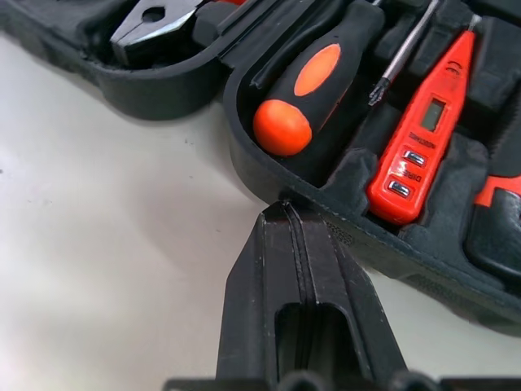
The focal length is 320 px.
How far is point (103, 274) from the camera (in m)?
0.100
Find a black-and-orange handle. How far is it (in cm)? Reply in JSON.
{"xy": [313, 82], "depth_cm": 10.5}
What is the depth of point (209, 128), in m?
0.123
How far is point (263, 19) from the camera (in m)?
0.115
